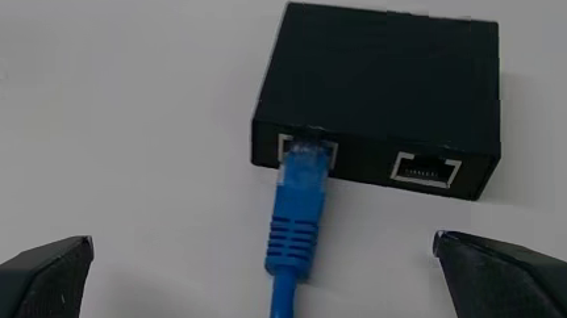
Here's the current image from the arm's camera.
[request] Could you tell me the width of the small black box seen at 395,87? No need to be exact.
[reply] 2 inches
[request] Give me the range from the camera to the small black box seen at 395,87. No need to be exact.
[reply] 5 inches
